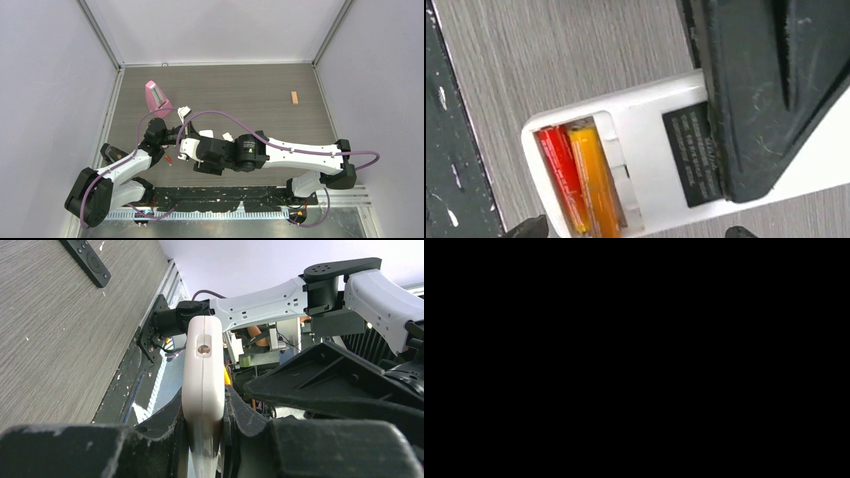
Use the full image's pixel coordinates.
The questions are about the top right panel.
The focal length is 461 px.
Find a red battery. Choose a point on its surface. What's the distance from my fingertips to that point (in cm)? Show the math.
Where the fingertips would meet: at (633, 231), depth ≈ 14.9 cm
Red battery: at (561, 178), depth ≈ 16.2 cm
Forward = object depth − fingertip depth = 16.2 − 14.9 = 1.3 cm
Right of the fingertips ≈ -2.6 cm
Down from the fingertips ≈ -1.7 cm
Distance = √(forward² + right² + down²) = √(1.3² + (-2.6)² + (-1.7)²) = 3.4 cm
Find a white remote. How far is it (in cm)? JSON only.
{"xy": [849, 130], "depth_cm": 15.9}
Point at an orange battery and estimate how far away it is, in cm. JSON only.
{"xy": [596, 184], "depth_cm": 16.1}
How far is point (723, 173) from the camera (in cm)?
15.7
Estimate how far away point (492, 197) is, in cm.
35.0
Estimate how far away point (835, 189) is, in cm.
45.1
